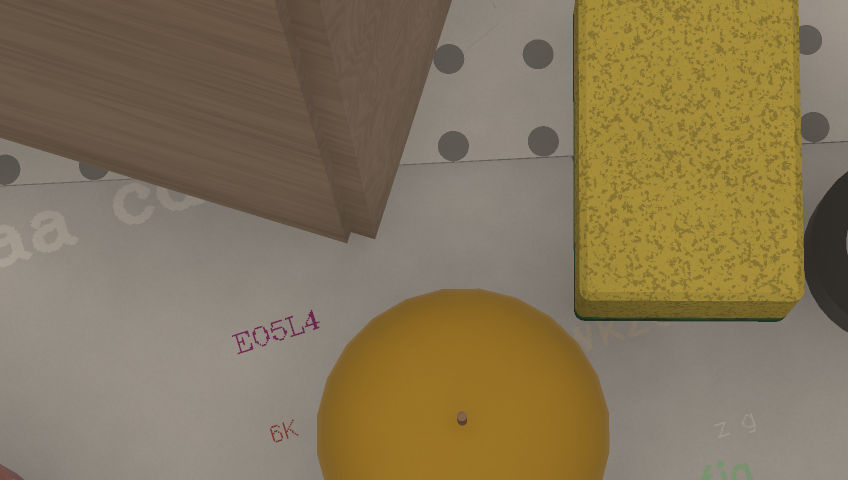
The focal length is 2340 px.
(1) Camera distance of the sponge located at (687, 160) (centimetres)? Digits only.
Solution: 63.1
(2) depth from camera for pixel (710, 261)
Measure in centimetres. Digits only.
Solution: 62.6
(3) depth from camera for pixel (529, 456)
Measure in centimetres. Digits only.
Solution: 59.1
(4) Would pixel (622, 20) be more than 41 centimetres from the camera in this shot? True or false?
Solution: True.
(5) Is pixel (780, 466) out past 100 centimetres from the camera? True or false?
Solution: False.
